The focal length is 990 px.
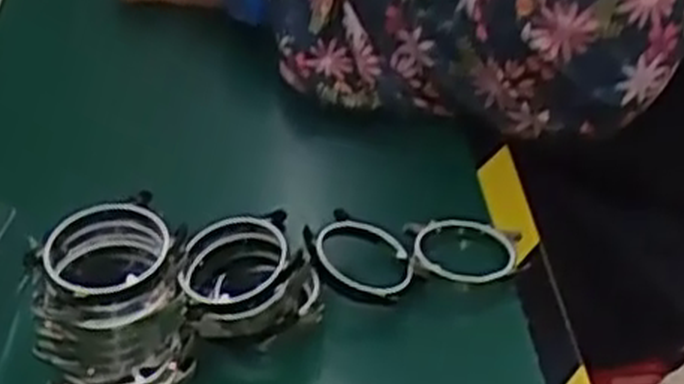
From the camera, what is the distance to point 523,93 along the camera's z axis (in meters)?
0.501

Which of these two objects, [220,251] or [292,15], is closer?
[220,251]

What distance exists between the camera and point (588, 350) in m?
0.780

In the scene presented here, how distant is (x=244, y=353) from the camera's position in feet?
1.369

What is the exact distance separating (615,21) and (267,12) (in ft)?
0.663

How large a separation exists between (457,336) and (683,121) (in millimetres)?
289

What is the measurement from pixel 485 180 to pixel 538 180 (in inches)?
5.12

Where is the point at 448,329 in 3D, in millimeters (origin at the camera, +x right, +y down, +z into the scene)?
(46, 60, 429)

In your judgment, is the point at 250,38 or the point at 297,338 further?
the point at 250,38

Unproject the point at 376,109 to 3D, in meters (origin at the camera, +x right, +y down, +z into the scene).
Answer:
(0.018, -0.044, 0.531)

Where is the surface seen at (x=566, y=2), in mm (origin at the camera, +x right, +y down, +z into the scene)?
(109, -92, 482)

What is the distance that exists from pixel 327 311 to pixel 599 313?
0.392 metres

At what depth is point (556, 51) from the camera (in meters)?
0.489

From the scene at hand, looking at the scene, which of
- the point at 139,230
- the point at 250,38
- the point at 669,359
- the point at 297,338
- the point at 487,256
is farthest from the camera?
the point at 669,359

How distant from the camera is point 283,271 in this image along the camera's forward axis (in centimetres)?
39.1

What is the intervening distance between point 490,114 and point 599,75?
6.0 centimetres

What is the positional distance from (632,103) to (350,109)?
0.481ft

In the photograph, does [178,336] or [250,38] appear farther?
[250,38]

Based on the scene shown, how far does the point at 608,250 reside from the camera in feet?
2.321

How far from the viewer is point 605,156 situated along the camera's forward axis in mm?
633

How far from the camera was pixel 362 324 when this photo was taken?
1.381ft

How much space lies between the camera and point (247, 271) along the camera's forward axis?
433 mm

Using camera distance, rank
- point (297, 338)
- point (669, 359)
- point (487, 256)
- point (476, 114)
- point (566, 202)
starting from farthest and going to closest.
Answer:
1. point (669, 359)
2. point (566, 202)
3. point (476, 114)
4. point (487, 256)
5. point (297, 338)
